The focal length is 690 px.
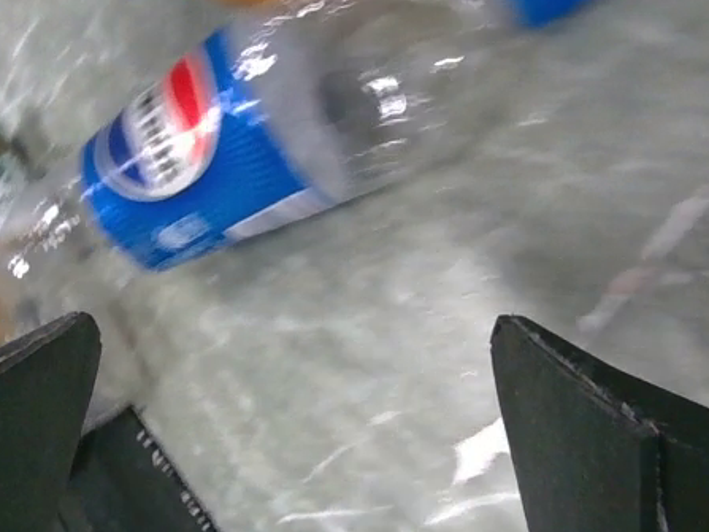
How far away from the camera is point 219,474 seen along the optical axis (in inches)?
11.23

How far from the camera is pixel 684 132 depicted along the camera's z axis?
0.18m

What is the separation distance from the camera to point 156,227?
0.754 ft

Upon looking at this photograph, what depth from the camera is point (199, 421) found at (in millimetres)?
291

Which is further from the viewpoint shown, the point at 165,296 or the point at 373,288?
the point at 165,296

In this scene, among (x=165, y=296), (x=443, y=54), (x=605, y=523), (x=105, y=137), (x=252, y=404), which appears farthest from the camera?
(x=165, y=296)

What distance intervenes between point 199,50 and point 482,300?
11.9 centimetres

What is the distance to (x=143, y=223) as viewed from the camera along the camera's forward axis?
9.04 inches

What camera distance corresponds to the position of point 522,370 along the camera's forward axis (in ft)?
0.42

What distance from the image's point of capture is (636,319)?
0.19 metres

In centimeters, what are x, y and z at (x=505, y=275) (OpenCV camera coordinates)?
(4.5, 0.3, 21.1)

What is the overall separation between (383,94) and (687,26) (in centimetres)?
8.4

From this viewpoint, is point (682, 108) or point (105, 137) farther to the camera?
point (105, 137)

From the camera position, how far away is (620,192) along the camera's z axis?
191 millimetres

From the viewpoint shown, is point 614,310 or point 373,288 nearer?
point 614,310

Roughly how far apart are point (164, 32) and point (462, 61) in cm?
14.8

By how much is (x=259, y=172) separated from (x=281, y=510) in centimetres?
13.5

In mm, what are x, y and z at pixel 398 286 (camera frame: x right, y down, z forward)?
(14, 7, 232)

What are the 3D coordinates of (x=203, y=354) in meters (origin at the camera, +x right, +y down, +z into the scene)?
(-0.063, 0.037, 0.287)

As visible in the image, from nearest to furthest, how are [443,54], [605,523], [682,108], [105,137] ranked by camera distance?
[605,523], [682,108], [443,54], [105,137]

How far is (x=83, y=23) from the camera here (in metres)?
0.33

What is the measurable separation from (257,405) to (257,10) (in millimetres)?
149

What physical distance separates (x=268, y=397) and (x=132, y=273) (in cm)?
9.4
